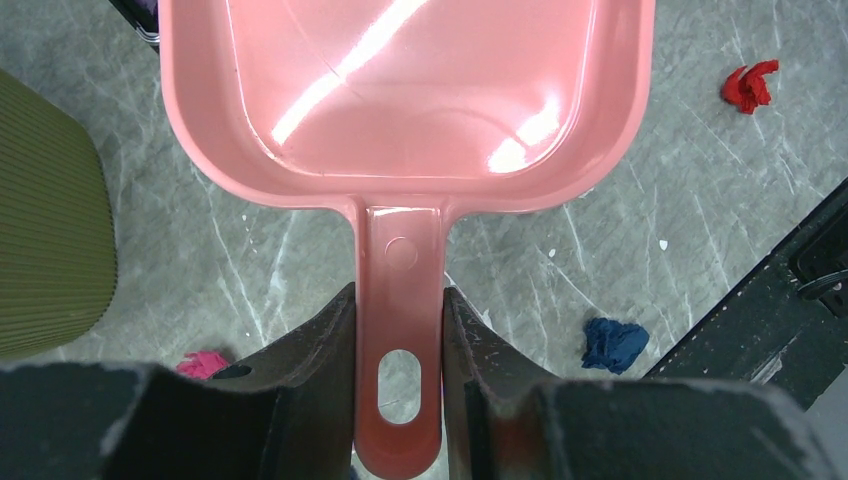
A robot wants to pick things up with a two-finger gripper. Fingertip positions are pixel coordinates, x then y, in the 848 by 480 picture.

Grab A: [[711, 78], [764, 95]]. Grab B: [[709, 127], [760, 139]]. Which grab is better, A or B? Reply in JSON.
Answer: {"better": "A", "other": "misses"}

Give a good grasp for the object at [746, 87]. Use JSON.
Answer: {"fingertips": [[744, 120], [749, 63]]}

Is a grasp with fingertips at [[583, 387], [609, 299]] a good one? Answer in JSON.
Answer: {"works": true}

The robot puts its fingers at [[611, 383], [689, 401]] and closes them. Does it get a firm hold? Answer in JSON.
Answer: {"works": false, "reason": "misses"}

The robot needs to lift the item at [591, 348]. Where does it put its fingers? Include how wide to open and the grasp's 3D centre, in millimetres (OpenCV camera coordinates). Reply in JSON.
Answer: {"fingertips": [[565, 336], [657, 357]], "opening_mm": 85, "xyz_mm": [162, 90, 370]}

